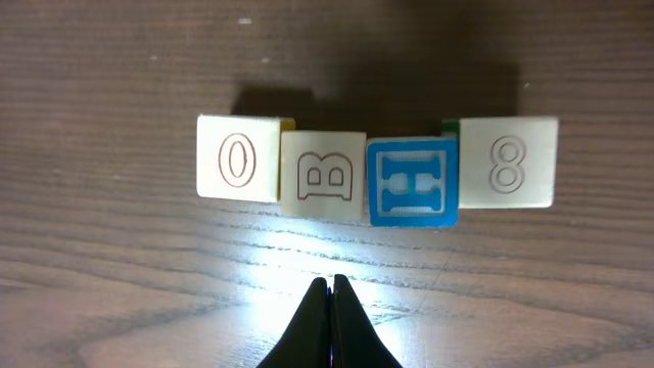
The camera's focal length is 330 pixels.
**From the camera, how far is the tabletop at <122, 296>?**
166 mm

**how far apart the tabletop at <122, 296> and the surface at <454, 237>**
163 mm

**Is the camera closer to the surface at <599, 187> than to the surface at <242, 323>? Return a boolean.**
true

